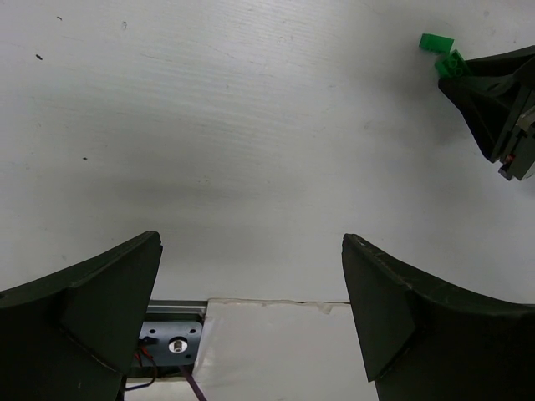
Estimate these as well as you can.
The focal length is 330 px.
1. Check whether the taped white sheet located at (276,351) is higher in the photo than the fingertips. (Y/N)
N.
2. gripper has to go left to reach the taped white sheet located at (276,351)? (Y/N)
N
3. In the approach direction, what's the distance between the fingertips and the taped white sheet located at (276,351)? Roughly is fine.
The taped white sheet located at (276,351) is 3 cm ahead.
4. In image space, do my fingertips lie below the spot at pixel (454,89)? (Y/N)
Y.
